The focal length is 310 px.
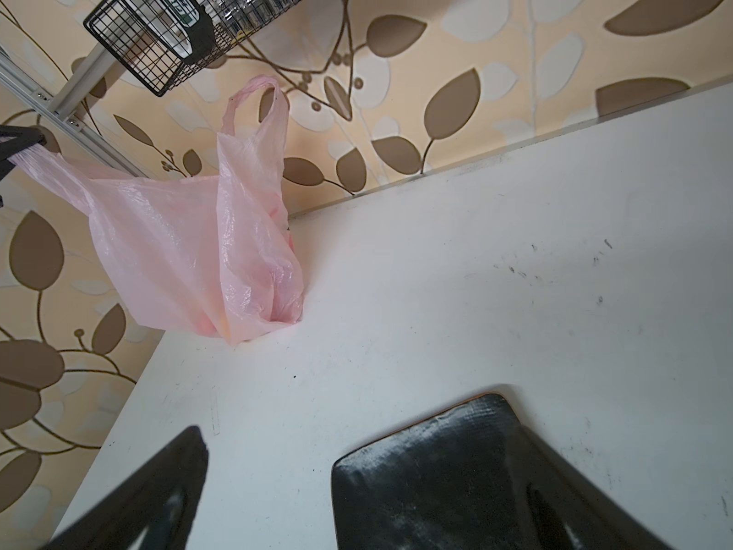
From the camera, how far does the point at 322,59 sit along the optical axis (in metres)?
0.471

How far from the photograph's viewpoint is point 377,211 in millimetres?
580

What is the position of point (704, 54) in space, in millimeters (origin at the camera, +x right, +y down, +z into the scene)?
(411, -253, 384)

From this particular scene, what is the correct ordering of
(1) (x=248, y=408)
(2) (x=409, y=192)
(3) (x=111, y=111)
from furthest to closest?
(3) (x=111, y=111), (2) (x=409, y=192), (1) (x=248, y=408)

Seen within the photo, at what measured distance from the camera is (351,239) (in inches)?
22.66

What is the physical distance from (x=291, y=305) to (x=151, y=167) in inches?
22.00

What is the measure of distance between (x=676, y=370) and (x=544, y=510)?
0.279 m

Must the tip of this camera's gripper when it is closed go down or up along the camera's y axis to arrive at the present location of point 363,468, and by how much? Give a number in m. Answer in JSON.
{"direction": "down", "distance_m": 0.140}

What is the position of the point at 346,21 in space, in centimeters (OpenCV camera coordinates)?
(-3.0, -33.5, 42.5)

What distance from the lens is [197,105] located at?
578 millimetres

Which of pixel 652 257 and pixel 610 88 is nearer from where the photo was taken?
pixel 652 257

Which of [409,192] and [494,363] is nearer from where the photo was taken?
[494,363]

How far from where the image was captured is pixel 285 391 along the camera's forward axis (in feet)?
1.493

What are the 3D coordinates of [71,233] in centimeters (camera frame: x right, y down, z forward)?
(-66.0, -8.7, 66.1)

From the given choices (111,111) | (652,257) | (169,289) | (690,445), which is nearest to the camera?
(690,445)

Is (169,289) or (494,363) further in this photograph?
(169,289)

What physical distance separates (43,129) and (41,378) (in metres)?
0.496

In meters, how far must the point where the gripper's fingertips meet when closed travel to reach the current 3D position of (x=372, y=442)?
0.269

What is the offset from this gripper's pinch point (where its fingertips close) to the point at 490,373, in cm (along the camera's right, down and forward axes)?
(13.4, 4.8, 23.6)

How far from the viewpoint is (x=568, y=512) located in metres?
0.071

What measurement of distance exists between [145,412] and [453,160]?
752 mm

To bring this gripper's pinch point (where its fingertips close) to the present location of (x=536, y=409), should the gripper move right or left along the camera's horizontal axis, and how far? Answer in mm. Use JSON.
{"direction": "right", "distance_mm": 162}

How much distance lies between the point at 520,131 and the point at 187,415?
0.719 m

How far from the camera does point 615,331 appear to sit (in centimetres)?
29.9

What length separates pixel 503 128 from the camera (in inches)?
19.81

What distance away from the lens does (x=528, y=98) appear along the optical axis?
46.2 cm

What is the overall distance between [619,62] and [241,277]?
0.572 m
